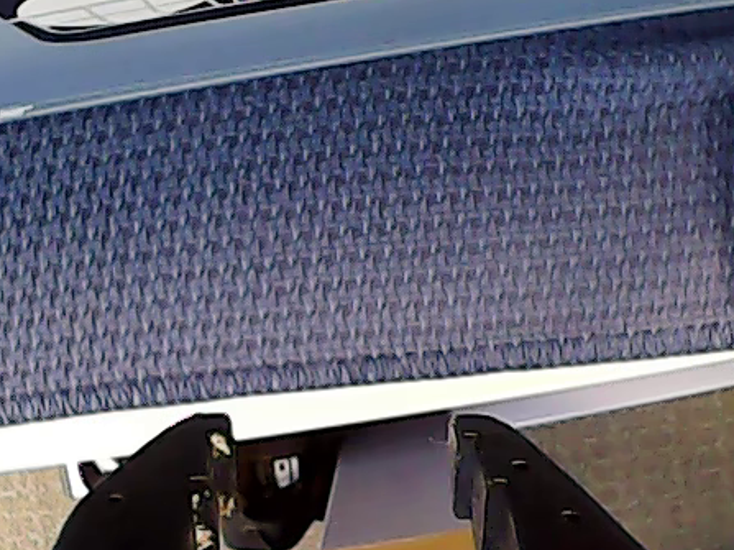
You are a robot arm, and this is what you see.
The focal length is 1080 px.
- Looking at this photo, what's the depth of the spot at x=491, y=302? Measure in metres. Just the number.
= 0.293
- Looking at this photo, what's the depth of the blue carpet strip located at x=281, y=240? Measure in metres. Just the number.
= 0.290
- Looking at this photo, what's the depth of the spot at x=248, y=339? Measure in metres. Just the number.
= 0.293
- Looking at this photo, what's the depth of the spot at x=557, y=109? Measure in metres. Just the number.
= 0.286
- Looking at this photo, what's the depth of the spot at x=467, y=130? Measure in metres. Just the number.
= 0.286
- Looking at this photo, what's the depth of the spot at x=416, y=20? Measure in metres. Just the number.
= 0.263
